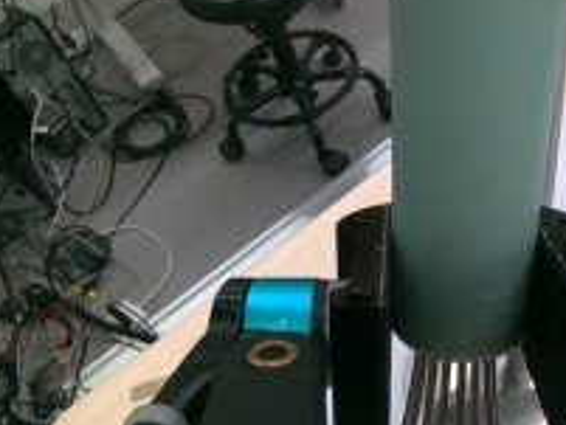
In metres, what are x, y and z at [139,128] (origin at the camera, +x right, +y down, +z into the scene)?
(-0.359, -0.218, 1.687)

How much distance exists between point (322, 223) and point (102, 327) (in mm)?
913

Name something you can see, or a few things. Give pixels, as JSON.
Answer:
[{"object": "whisk", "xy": [482, 113]}]

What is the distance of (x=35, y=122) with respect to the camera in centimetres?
146.0

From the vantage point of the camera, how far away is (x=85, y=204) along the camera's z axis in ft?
5.16

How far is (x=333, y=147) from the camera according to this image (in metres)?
1.48

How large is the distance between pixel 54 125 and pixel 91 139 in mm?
120

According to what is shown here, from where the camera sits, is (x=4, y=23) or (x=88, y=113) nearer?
(x=4, y=23)

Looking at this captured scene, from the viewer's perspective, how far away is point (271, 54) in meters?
1.39

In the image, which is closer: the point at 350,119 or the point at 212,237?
the point at 212,237

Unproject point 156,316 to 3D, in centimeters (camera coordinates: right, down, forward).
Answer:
(-25.1, 21.5, 131.9)

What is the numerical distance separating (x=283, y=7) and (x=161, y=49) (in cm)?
84.0

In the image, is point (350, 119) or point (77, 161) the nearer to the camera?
point (350, 119)

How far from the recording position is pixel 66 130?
5.278 feet

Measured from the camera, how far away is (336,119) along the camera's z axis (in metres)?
1.54

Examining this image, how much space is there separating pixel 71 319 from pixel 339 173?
25.25 inches

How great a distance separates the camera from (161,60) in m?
1.87

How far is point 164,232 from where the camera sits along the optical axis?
1.46 m
